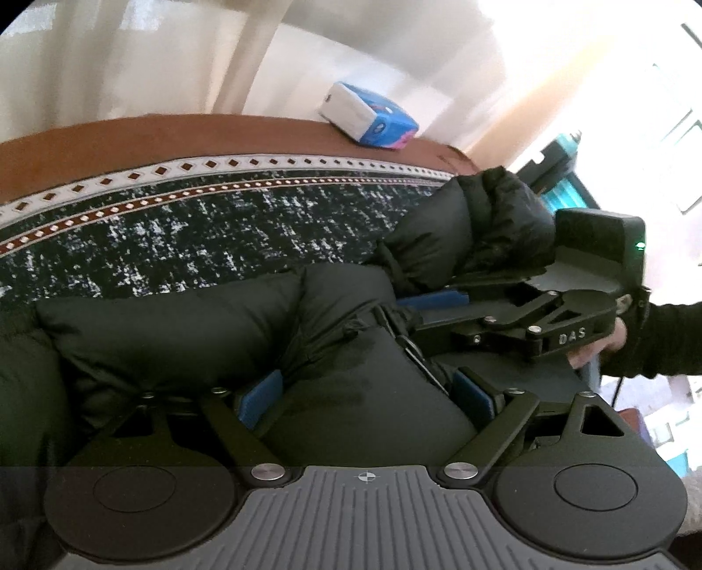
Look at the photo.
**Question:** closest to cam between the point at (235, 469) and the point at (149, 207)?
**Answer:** the point at (235, 469)

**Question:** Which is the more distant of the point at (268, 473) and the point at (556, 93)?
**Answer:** the point at (556, 93)

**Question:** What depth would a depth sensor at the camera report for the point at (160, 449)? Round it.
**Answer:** 0.06 m

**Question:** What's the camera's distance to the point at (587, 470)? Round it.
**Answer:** 0.05 m

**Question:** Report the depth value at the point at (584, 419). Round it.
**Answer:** 0.08 m

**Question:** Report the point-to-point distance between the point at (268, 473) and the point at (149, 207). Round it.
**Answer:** 0.20 m

